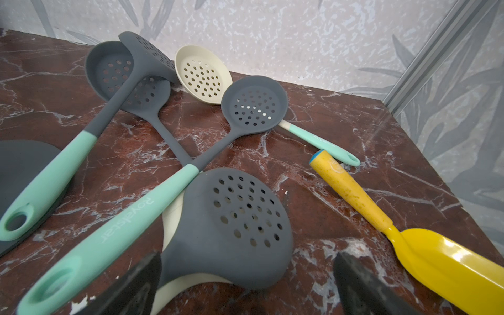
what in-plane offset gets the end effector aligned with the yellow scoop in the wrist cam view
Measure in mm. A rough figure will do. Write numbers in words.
one hundred eighty-four millimetres to the right and sixty-seven millimetres down
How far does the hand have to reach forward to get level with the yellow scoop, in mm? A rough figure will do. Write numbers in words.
forty millimetres
